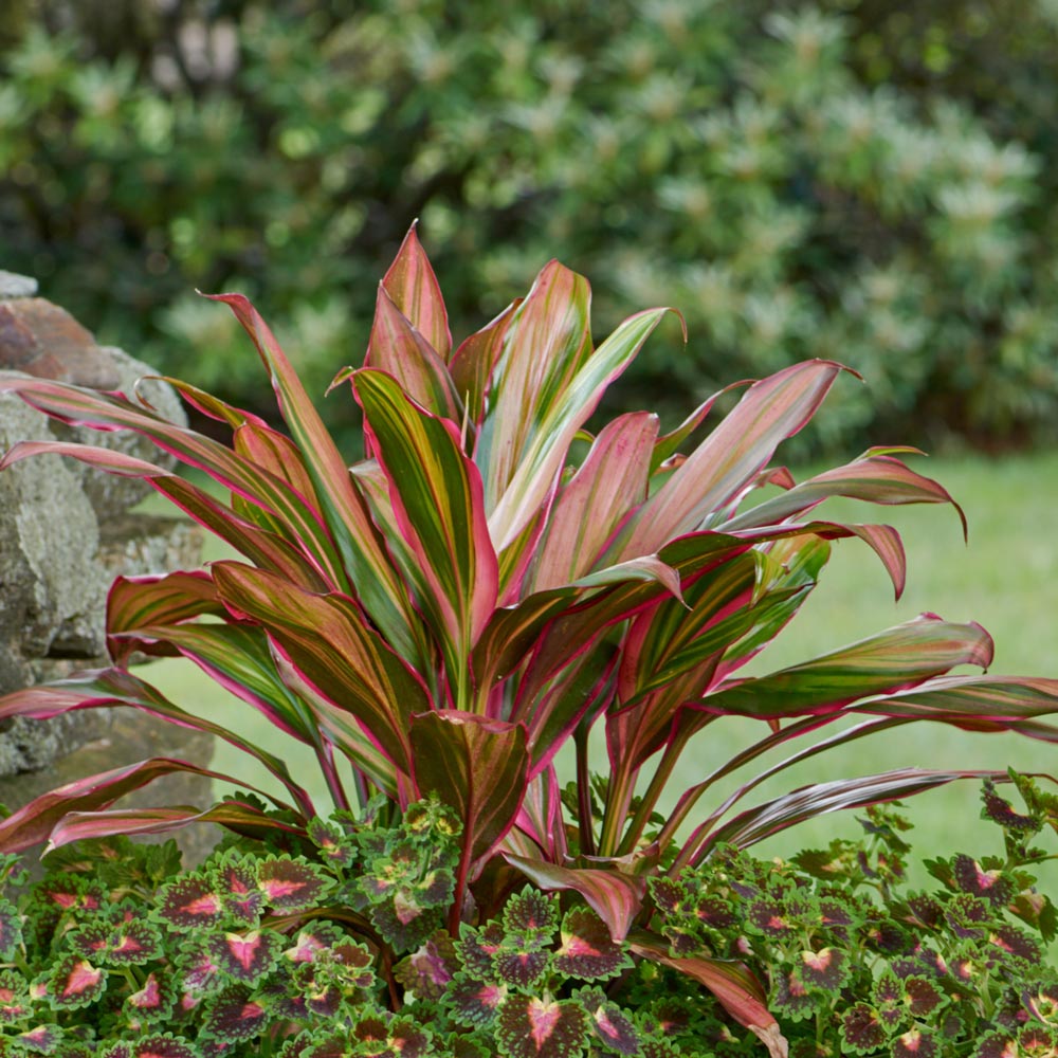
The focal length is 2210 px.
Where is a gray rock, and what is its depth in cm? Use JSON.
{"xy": [128, 441], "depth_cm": 263.6}
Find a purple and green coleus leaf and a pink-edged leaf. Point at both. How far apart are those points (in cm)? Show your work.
Purple and green coleus leaf: at (234, 1015), depth ~ 171.8 cm
Pink-edged leaf: at (334, 491), depth ~ 188.3 cm
Difference across the image ~ 41.5 cm
Depth difference = 188.3 - 171.8 = 16.5 cm
Total distance = sqrt(difference across the image**2 + depth difference**2) = sqrt(41.5**2 + 16.5**2) = 44.7 cm
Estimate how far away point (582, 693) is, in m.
1.89
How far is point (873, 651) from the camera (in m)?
1.86
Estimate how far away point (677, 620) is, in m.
1.88
